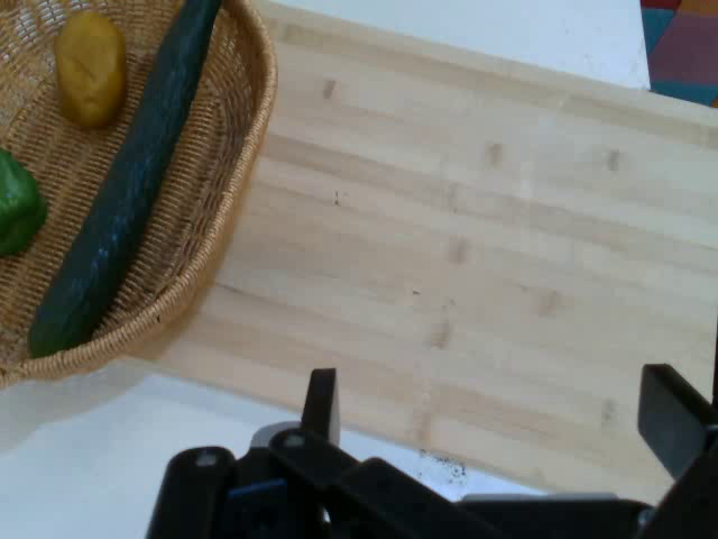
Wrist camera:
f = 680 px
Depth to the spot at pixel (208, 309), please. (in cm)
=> It's 50.6 cm away.
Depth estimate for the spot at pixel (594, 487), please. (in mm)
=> Depth: 461 mm.
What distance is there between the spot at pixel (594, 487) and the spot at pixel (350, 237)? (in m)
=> I'd say 0.249 m.
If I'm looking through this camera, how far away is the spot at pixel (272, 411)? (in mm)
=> It's 475 mm away.
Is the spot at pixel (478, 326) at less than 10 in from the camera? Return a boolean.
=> false
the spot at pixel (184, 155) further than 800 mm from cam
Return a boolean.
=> false
